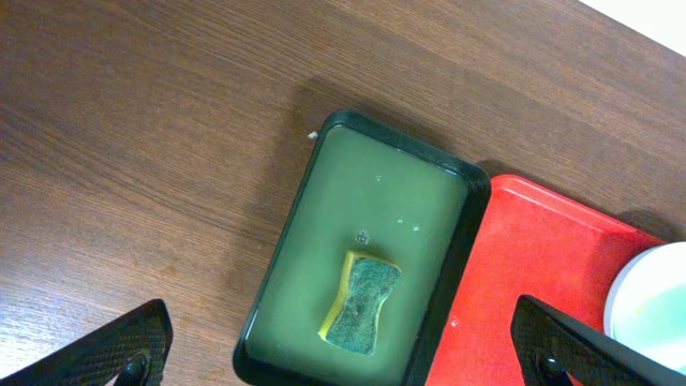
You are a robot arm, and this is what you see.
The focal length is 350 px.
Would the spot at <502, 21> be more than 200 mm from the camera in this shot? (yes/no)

yes

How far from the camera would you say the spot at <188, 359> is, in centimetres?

33.9 cm

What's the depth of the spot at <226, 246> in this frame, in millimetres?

348 mm

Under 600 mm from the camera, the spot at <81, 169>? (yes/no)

yes

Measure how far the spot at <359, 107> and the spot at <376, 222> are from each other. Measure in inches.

4.9 in

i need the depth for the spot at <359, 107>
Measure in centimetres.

37.9 cm

